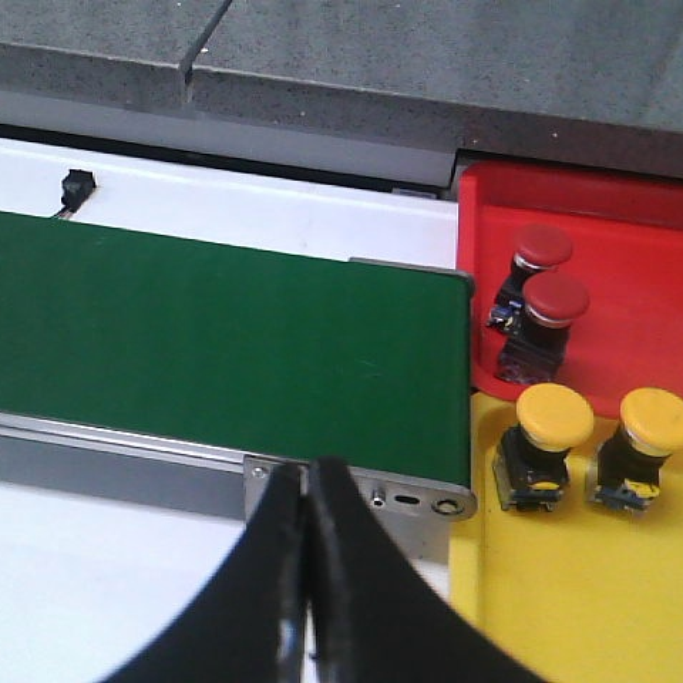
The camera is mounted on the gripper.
Of the yellow button seen at (554, 413) and the red button seen at (541, 245), which is a longer way from the camera?
A. the red button B. the yellow button
Answer: A
Determine the physical width of the red button seen at (541, 245).
A. 6.3 cm B. 1.9 cm C. 3.4 cm D. 11.7 cm
Answer: C
Does the yellow button seen at (554, 413) measure less than 2 cm from side to side?
A. Yes B. No
Answer: B
Please identify which of the red tray seen at (668, 259) and the yellow tray seen at (595, 594) is nearest the camera.
A. the yellow tray B. the red tray
Answer: A
